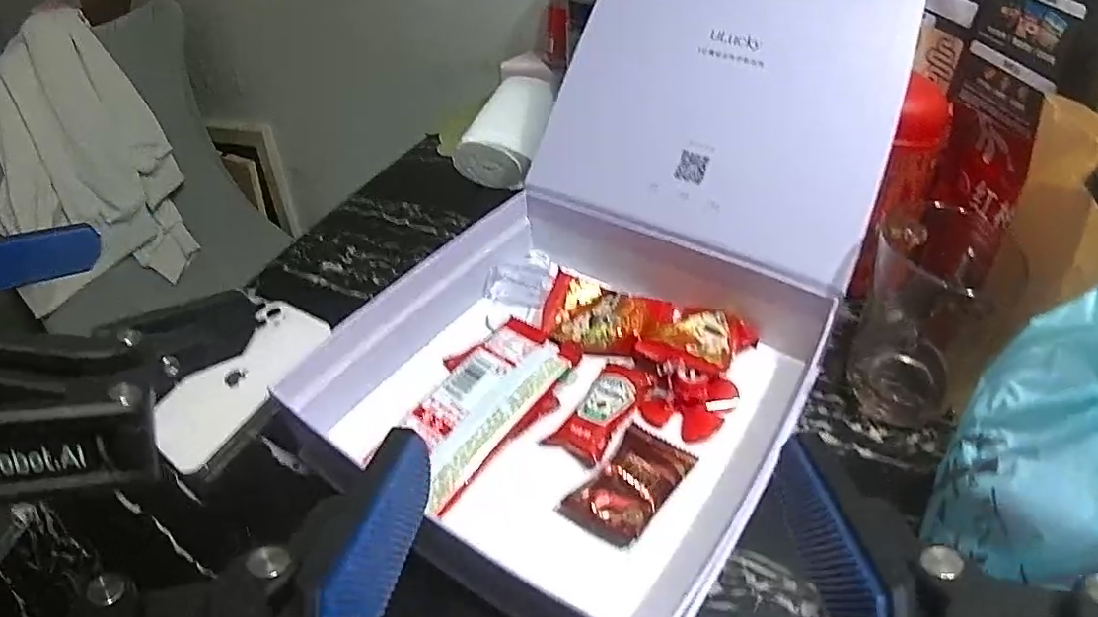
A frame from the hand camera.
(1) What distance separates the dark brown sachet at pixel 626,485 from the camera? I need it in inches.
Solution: roughly 11 in
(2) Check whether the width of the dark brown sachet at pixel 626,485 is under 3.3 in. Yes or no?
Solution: yes
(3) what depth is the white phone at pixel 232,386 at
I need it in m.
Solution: roughly 0.34 m
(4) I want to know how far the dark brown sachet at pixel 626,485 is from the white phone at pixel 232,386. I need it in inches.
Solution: roughly 10 in
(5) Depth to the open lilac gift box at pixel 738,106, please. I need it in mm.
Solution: roughly 367 mm
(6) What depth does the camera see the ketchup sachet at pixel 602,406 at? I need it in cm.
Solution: roughly 33 cm
